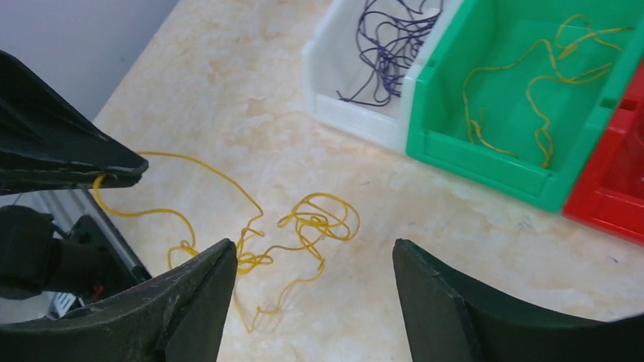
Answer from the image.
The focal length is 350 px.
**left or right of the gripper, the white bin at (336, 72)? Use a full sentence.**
To grasp the white bin at (336, 72), the jaws have to slide right.

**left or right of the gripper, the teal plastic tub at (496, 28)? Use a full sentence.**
To grasp the teal plastic tub at (496, 28), the jaws have to slide right.

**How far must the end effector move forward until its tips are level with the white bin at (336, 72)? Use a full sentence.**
Projected onto the approach axis, the distance from the fingertips to the white bin at (336, 72) comes to 9.5 inches.

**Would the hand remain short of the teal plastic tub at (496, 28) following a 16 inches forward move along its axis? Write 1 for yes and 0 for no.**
0

